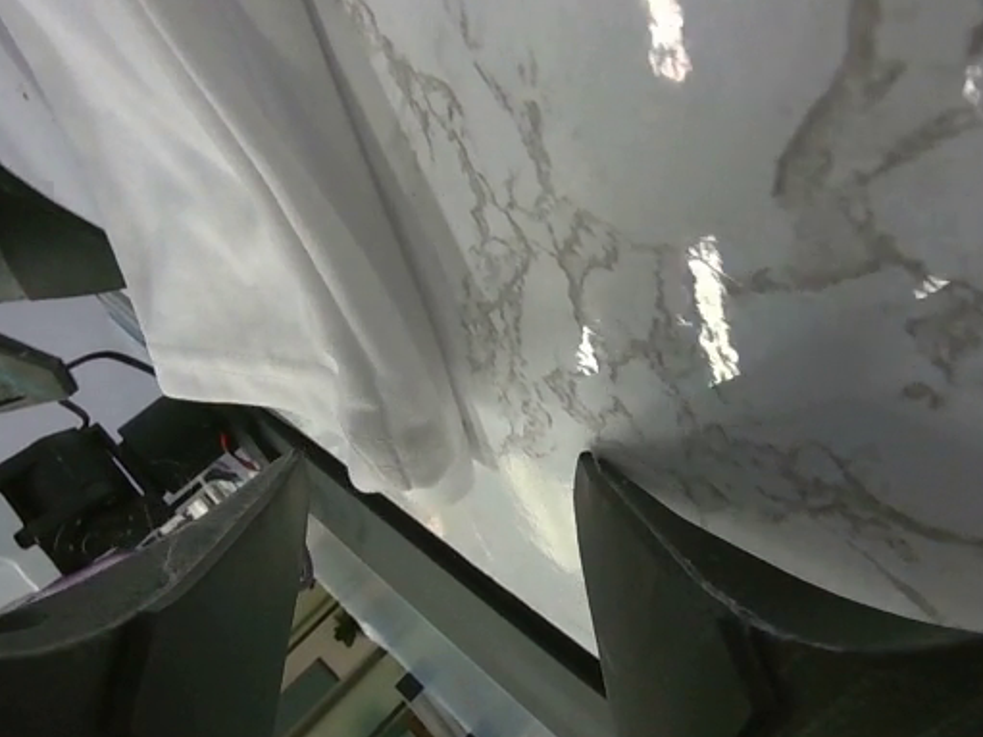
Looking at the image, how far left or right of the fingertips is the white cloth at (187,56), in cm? 3.6 cm to the left.
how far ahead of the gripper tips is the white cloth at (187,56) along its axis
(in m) 0.022 m.
